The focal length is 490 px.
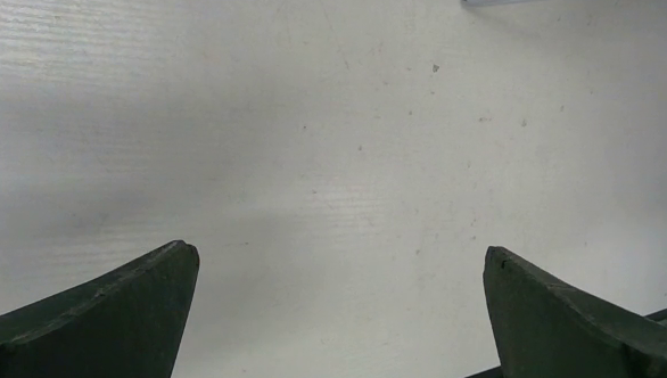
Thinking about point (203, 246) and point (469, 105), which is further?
point (469, 105)

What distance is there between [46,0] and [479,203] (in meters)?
0.27

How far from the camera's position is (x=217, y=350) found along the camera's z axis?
10.10 inches

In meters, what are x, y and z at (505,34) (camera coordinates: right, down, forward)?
(0.113, -0.101, 0.318)

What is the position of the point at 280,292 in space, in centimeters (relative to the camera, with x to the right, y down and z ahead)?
(-2.9, 5.6, 26.9)

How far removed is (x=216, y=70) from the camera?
0.749ft

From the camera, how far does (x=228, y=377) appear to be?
0.863 feet

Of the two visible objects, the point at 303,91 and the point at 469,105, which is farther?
the point at 469,105

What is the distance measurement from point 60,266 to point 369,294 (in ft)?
0.55

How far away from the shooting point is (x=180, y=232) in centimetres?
23.5

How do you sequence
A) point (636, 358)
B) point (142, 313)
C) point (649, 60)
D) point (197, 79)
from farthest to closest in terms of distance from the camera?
point (649, 60)
point (197, 79)
point (142, 313)
point (636, 358)

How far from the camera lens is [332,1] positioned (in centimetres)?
25.1

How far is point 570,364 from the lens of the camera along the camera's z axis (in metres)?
0.09

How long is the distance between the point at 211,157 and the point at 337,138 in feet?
0.23

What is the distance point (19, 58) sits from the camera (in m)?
0.19

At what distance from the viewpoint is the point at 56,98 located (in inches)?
7.82

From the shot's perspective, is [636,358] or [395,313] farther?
[395,313]

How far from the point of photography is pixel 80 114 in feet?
0.67

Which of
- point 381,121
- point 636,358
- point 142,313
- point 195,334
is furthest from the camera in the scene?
point 381,121

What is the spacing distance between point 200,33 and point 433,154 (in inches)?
6.09

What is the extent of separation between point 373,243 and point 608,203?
9.98 inches

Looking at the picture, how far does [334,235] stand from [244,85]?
9.7cm

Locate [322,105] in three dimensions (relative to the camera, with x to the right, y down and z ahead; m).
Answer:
(-0.005, -0.044, 0.259)
